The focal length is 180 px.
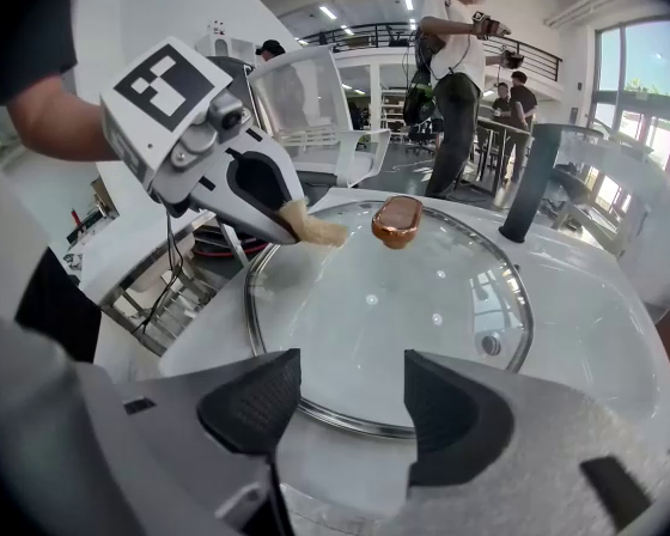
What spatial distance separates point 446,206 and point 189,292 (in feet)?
4.552

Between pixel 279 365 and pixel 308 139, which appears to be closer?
pixel 279 365

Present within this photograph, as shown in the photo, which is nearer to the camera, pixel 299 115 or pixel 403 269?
pixel 403 269

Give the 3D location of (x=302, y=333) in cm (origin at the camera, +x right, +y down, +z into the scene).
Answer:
(-3.0, 5.8, 15.6)

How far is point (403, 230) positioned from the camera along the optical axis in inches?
4.58

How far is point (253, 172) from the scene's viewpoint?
0.513ft

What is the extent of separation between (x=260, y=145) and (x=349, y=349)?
0.199 meters

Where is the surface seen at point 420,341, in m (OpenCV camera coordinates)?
(0.071, 0.063, 0.136)

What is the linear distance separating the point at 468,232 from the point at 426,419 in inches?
9.86

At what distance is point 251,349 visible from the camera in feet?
0.477

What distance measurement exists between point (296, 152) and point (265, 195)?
31.69 inches

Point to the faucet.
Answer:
(529, 178)

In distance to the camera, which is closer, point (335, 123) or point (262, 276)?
point (262, 276)

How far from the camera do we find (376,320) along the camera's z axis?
6.22 inches

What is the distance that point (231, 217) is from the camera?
0.440 ft

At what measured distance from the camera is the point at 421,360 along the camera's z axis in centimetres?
7.8

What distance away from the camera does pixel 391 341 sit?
0.140 m

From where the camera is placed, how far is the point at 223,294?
0.192 metres
